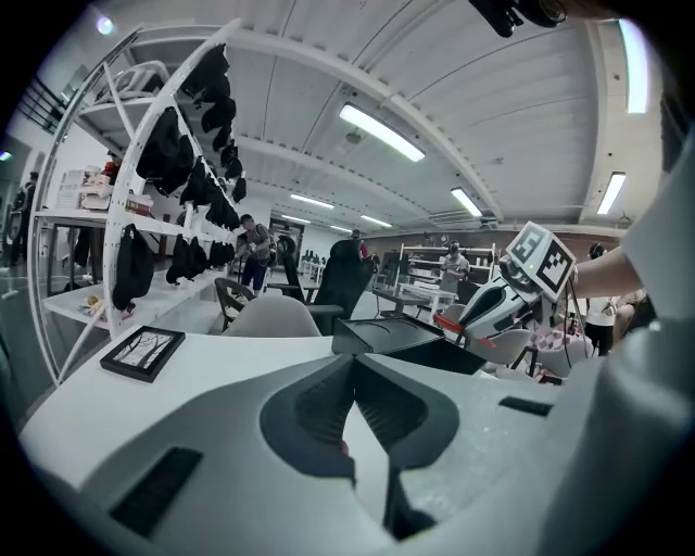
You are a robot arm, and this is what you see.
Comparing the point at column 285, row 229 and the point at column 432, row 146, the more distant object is the point at column 285, row 229.
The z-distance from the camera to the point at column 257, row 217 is 4.3 meters.
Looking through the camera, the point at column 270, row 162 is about 2.8 meters away.
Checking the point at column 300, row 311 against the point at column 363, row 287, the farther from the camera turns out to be the point at column 363, row 287.
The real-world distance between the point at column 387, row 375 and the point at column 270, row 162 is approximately 4.0 meters.
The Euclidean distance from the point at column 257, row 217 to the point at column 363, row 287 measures 4.7 meters.
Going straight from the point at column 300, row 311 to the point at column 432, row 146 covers 2.7 meters.
